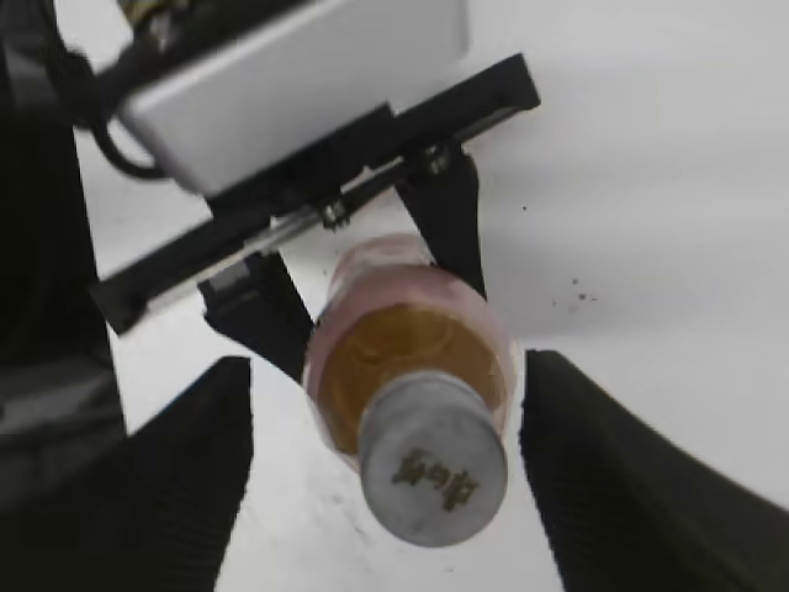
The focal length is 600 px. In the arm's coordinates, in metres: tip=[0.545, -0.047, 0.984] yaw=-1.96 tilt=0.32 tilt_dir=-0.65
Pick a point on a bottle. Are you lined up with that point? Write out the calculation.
Bottle: at (412, 339)
Going straight down, the gripper lands at: (391, 400)
Error right in the image: about 0.008 m
Error up in the image: about 0.007 m
Image right, in the arm's axes = (cos(yaw), sin(yaw)) = (cos(-1.96), sin(-1.96)) = (-0.379, -0.925)
Image up, in the arm's axes = (-sin(yaw), cos(yaw)) = (0.925, -0.379)
Move = error right * image right + error up * image up = 0.008 * (-0.379, -0.925) + 0.007 * (0.925, -0.379) = (0.003, -0.010) m
Target = tip + move = (0.545, -0.047) + (0.003, -0.010) = (0.548, -0.057) m
Distance to move = sqrt(0.003^2 + (-0.010)^2) = 0.010 m
Lined up (within 0.02 m)? 0.010 < 0.02, so yes
